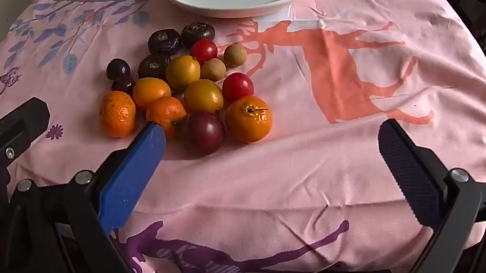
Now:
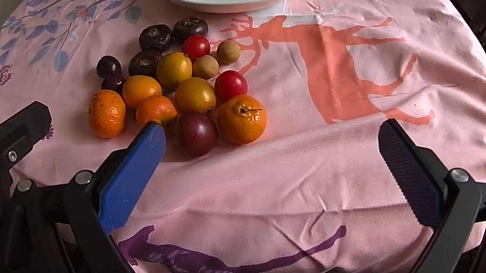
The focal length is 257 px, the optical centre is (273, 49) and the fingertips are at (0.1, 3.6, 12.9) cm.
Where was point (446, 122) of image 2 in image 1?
[446, 122]
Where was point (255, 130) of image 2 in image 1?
[262, 130]
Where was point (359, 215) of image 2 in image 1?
[362, 210]
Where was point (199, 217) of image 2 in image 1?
[208, 212]
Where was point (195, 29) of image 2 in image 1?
[203, 34]
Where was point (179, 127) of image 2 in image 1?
[189, 126]
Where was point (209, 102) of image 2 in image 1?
[217, 103]
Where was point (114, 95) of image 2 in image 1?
[124, 96]
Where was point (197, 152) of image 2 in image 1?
[205, 150]
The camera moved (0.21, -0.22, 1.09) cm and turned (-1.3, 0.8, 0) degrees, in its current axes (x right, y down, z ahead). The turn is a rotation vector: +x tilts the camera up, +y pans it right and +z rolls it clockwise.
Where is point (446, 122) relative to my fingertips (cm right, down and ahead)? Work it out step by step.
In image 1: (446, 122)
Lens distortion: too large to triangulate
Depth ≈ 20.9 cm
Right of the camera ≈ 17.6 cm
Down from the camera ≈ 7.4 cm
Offset = (right, down, depth) - fingertips = (17.6, 7.4, 20.9) - (0.1, 3.6, 12.9) = (17.5, 3.8, 8.0) cm
Between the fingers? no
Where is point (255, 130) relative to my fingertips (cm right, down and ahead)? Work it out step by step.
In image 1: (262, 130)
Lens distortion: small
Without the rotation = (262, 130) rotated by (1.3, -0.8, 0) degrees = (258, 124)
Shift in y = 124 - 130 = -6 px, too small to triangulate
Depth ≈ 19.5 cm
Right of the camera ≈ -1.4 cm
Down from the camera ≈ 6.4 cm
Offset = (right, down, depth) - fingertips = (-1.4, 6.4, 19.5) - (0.1, 3.6, 12.9) = (-1.5, 2.8, 6.6) cm
Between the fingers? no
